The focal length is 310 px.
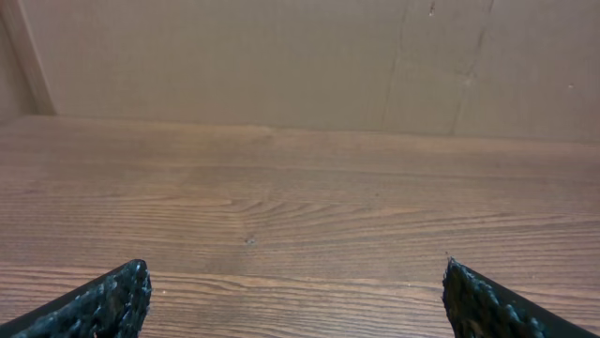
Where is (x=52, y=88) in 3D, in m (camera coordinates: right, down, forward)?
(-0.489, -0.160, 0.595)

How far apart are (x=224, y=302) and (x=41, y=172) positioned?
0.371 meters

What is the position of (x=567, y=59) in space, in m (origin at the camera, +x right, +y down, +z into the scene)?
(0.486, -0.201, 0.550)

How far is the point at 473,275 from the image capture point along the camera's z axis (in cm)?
8.2

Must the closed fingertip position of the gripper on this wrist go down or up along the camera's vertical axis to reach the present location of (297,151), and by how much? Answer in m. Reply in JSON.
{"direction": "up", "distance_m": 0.065}

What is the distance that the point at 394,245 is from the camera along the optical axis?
34.4 centimetres

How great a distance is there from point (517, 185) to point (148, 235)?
0.524m

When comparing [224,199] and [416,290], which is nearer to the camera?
[416,290]

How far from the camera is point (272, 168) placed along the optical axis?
1.566 ft

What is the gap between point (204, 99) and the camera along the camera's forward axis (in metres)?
0.597

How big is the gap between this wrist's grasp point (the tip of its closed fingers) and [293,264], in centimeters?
22.8

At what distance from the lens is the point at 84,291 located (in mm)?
70

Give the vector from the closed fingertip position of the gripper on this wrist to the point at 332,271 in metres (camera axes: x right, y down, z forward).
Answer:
(0.033, 0.069, 0.213)

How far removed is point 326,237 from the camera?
1.151ft

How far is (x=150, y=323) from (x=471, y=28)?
0.631m

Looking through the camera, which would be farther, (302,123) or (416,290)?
(302,123)

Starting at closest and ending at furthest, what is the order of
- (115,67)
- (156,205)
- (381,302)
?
1. (381,302)
2. (156,205)
3. (115,67)

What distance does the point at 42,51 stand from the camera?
0.560 meters

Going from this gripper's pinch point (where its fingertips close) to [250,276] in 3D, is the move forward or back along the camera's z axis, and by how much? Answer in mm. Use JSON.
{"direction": "forward", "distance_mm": 202}

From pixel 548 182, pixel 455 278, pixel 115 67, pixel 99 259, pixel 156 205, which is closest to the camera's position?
pixel 455 278

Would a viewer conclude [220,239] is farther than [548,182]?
No

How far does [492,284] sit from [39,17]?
744mm

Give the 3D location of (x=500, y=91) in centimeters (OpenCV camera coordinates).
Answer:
(38.3, -15.0, 58.0)

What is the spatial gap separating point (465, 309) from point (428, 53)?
56.1 centimetres

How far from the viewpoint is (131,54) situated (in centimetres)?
55.9

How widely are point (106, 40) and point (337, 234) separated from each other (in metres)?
0.538

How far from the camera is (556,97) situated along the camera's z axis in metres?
0.583
